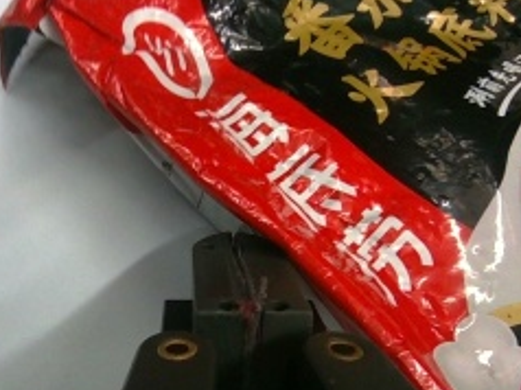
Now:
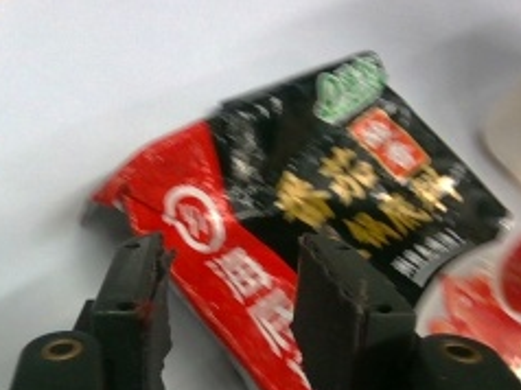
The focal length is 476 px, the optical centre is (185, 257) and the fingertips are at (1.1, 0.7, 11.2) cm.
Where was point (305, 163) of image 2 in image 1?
out of view
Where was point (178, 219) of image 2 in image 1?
[143, 50]
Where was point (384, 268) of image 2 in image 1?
[455, 103]
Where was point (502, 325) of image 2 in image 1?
out of view
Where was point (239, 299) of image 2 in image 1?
[248, 159]
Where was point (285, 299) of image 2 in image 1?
[315, 158]
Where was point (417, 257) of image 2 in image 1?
[495, 84]
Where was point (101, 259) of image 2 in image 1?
[47, 132]
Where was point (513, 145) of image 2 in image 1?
out of view
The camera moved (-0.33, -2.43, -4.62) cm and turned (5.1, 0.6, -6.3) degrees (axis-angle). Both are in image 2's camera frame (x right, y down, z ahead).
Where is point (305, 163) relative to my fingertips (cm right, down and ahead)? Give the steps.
Match in image 1: out of view, so can't triangulate
Depth ≈ 18.1 cm
Right of the camera = (x - centre x) × depth / focal length = (305 - 185) × 18.1 / 476 = 4.6 cm
Down from the camera = (y - centre y) × depth / focal length = (163 - 257) × 18.1 / 476 = -3.6 cm
Offset = (right, down, depth) - fingertips = (4.6, -3.6, 18.1) - (1.1, 0.7, 11.2) = (3.5, -4.3, 6.9) cm
Is that point where the fingertips would close? no
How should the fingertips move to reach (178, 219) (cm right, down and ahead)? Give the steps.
Match in image 1: (143, 50)
Lens distortion: small
Corrected for the turn = (143, 50) rotated by (-5.1, -0.6, 6.3) degrees = (159, 95)
Shift in y = 95 - 219 = -124 px
Pixels from centre = 95 - 257 = -162 px
Depth = (focal length × move down - pixels from centre × move ahead) / shift = (476 × (-2.43) - (-162) × (-4.62)) / (-124) = (-1156.68 - 748.44) / (-124) = -1905.12 / (-124) = 15.4 cm
Right of the camera = (x - centre x) × depth / focal length = (178 - 185) × 15.4 / 476 = -0.2 cm
Down from the camera = (y - centre y) × depth / focal length = (219 - 257) × 15.4 / 476 = -1.2 cm
Offset = (right, down, depth) - fingertips = (-0.2, -1.2, 15.4) - (1.1, 0.7, 11.2) = (-1.3, -1.9, 4.2) cm
Is that point where the fingertips would close? no
